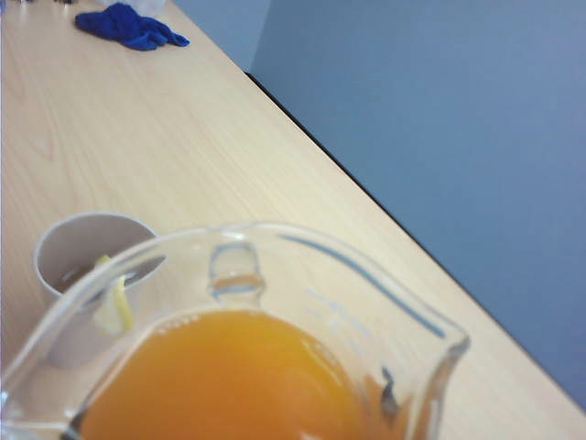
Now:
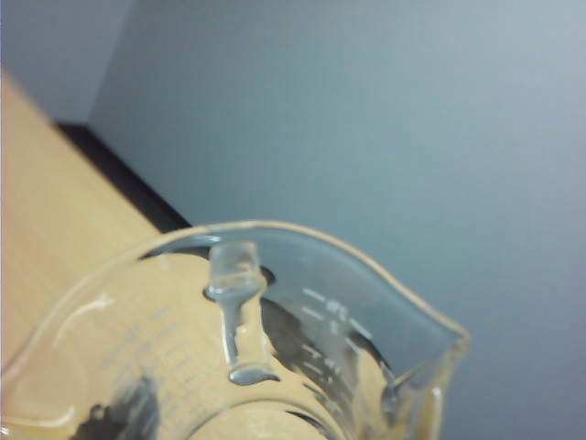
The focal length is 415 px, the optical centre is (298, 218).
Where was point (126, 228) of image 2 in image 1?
[309, 162]
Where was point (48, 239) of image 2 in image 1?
[244, 169]
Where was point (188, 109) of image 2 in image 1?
[347, 46]
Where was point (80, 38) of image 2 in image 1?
out of view
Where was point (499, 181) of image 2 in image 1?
out of view
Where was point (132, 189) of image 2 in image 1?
hidden
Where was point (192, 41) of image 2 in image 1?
out of view
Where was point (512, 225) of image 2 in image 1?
out of view
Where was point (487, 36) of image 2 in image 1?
out of view
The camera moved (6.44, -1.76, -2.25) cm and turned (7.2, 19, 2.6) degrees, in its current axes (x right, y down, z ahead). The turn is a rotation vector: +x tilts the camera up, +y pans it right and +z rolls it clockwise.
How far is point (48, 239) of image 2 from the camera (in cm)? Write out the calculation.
Same point in image 1: (244, 169)
Lens distortion: small
Corrected for the turn = (244, 169) rotated by (-7.2, -19, -2.6) degrees = (91, 226)
Shift in x = 91 - 48 = 43 px
Pixels from centre = 91 - 298 = -207 px
Depth = (focal length * move right - pixels from centre * move ahead) / shift = (415 * 6.44 - (-207) * (-2.25)) / 43 = (2672.6 - 465.75) / 43 = 2206.85 / 43 = 51.3 cm
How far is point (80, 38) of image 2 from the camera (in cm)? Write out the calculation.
Same point in image 1: out of view, so can't triangulate
Estimated depth ~ 191.8 cm
